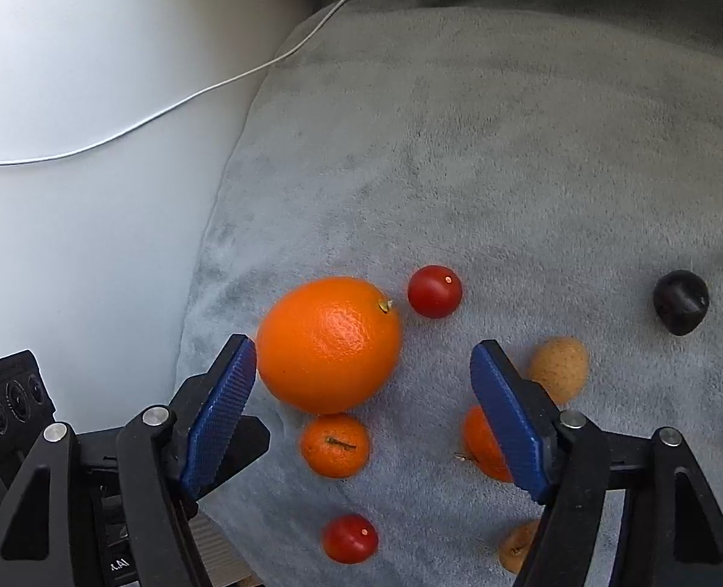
more distant: the big orange or point [84, 377]: point [84, 377]
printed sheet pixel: not in the image
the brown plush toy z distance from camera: not visible
pixel of the small mandarin: [336, 445]
